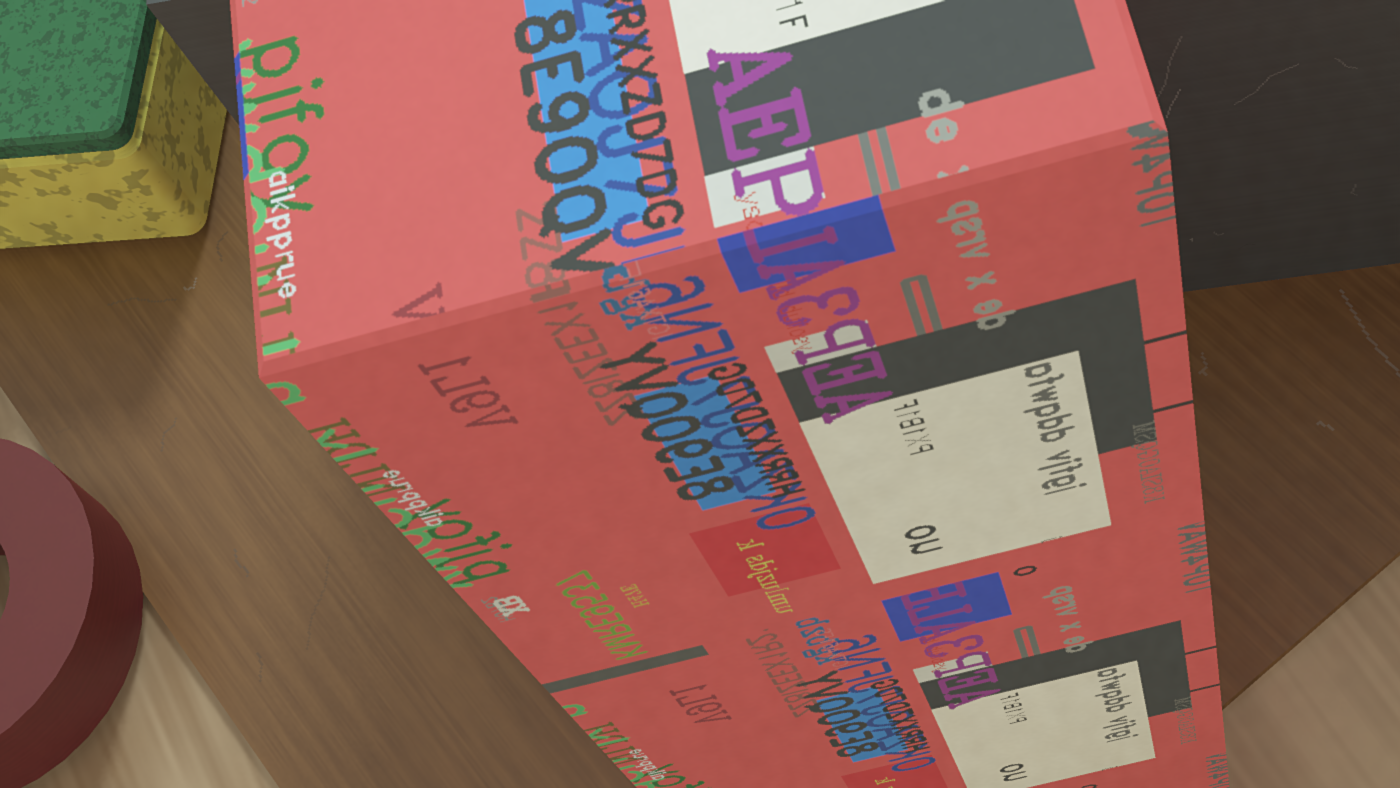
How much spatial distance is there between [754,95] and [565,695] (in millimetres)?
88

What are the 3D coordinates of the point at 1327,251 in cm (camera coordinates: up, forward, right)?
(2.4, 36.8, 10.4)

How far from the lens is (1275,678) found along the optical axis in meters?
0.348

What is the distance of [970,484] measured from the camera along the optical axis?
206 millimetres

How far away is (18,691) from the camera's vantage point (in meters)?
0.376

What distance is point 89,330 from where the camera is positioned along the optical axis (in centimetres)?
43.0

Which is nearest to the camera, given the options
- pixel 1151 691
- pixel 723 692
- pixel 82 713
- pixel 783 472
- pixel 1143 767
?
pixel 783 472

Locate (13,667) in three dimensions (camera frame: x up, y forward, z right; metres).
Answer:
(-0.047, 0.379, -0.117)

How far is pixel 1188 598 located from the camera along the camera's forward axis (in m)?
0.240

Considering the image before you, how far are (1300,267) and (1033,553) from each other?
16.9 cm

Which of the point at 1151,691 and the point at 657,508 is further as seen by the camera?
the point at 1151,691

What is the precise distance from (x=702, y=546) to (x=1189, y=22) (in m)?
0.140

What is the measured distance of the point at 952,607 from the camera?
0.231 metres

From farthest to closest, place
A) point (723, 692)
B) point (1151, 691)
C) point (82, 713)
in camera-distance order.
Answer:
point (82, 713) → point (1151, 691) → point (723, 692)

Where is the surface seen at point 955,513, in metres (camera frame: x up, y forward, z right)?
(-0.011, 0.211, 0.024)

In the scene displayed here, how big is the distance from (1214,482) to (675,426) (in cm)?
19.7

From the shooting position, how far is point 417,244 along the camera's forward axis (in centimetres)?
16.9

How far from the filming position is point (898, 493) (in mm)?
205

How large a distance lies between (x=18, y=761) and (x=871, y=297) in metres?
0.257

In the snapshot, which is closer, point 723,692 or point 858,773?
point 723,692

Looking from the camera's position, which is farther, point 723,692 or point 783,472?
point 723,692

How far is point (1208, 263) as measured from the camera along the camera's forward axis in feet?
1.215

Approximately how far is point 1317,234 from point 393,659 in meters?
0.171
